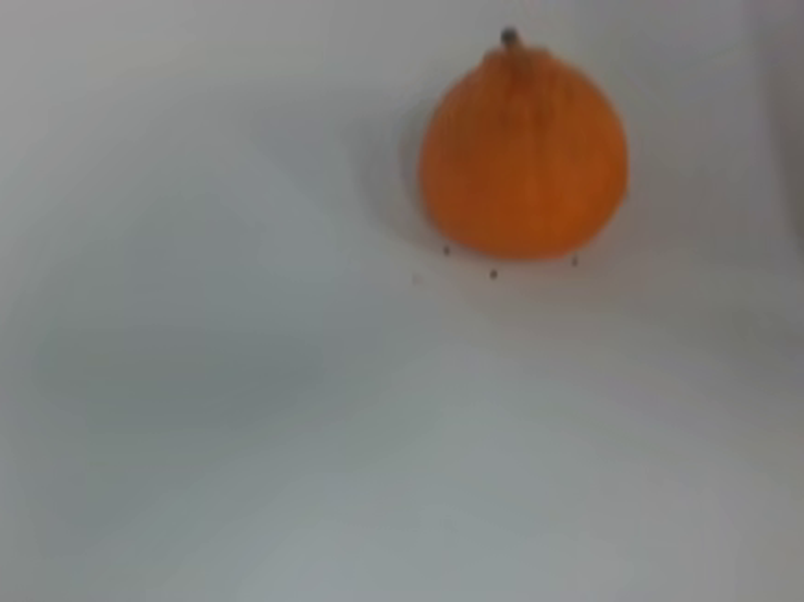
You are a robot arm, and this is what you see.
Estimate depth: the orange. Spell it out.

forty-one centimetres

Is the breadth of the orange smaller than 3 centimetres?

no

